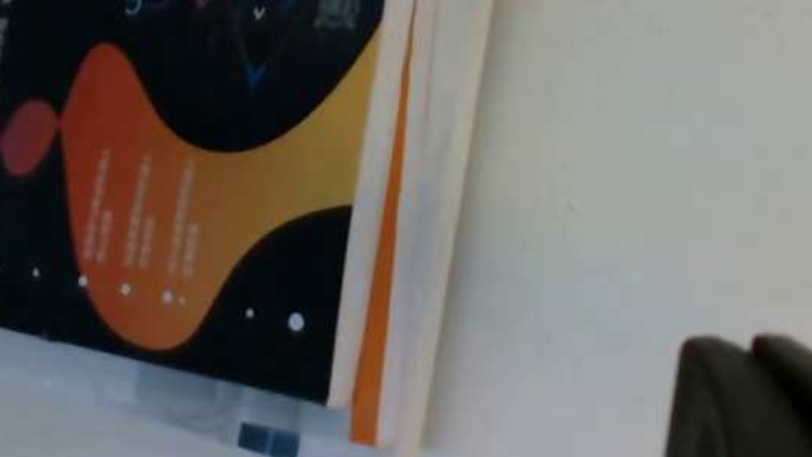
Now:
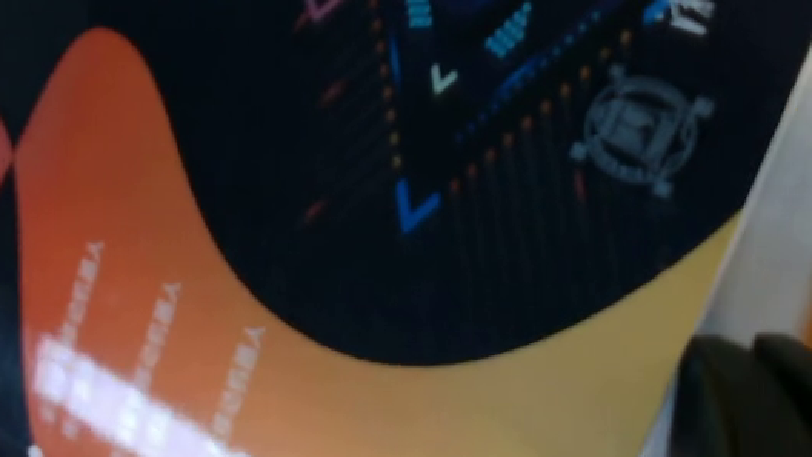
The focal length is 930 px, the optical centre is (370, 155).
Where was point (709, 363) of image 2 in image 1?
on the gripper
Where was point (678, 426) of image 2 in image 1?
on the gripper
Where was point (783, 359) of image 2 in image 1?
on the gripper
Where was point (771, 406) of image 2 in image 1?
on the gripper
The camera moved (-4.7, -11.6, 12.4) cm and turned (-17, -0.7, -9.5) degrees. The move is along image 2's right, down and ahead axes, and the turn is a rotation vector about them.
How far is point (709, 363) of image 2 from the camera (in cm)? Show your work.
In image 1: it moves with the camera, so can't triangulate
Depth by eye ≈ 10.7 cm
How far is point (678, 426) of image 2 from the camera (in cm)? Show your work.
In image 1: it moves with the camera, so can't triangulate
Depth by eye ≈ 11.8 cm
